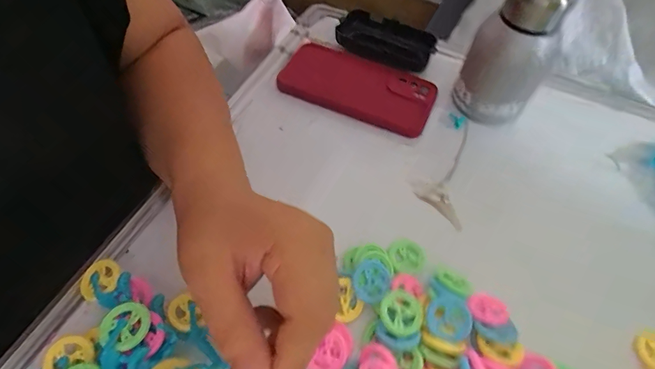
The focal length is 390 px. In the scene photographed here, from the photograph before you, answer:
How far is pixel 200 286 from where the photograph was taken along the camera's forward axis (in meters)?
0.188

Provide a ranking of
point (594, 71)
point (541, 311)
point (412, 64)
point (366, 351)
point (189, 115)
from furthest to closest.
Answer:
point (594, 71) → point (412, 64) → point (541, 311) → point (189, 115) → point (366, 351)

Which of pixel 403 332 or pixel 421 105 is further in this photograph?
pixel 421 105

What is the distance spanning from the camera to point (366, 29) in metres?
0.460

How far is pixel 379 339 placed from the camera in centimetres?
25.3

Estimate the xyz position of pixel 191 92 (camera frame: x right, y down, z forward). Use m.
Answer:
(-0.106, -0.072, 0.303)

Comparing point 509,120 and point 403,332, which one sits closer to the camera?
point 403,332

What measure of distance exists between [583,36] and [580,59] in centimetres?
3.8

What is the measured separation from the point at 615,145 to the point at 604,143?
0.012m

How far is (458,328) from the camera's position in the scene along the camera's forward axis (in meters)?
0.257

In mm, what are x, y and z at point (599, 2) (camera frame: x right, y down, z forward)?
(384, -256, 545)

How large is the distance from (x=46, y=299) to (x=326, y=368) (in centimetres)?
37.5

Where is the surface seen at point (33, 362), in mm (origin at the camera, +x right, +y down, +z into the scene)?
(-191, 116, 250)

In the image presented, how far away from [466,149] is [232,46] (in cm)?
48.7

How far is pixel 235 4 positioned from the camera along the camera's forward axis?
1115mm

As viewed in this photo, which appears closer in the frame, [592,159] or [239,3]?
[592,159]

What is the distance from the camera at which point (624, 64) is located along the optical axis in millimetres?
547

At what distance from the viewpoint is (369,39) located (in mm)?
455

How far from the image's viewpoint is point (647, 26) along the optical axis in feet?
1.922

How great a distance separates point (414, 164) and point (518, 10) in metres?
0.157

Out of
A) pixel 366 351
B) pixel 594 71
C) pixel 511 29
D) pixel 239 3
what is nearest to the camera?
pixel 366 351

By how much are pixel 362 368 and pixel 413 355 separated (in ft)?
0.113

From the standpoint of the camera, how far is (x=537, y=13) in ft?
1.017
